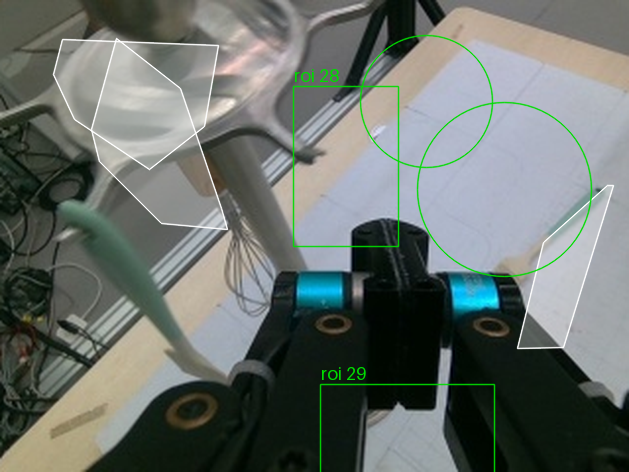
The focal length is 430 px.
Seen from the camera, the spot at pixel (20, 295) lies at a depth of 135.9 cm.
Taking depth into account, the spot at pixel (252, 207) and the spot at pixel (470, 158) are 45.5 cm apart.
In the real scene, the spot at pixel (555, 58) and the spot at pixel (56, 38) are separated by 229.6 cm, point to point.
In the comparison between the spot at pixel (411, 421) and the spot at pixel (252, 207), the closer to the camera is the spot at pixel (252, 207).
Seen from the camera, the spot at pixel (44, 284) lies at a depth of 136.7 cm.
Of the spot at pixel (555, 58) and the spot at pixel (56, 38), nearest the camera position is the spot at pixel (555, 58).
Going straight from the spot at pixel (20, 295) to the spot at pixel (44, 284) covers 7.4 cm.
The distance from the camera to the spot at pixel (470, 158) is 57.7 cm.
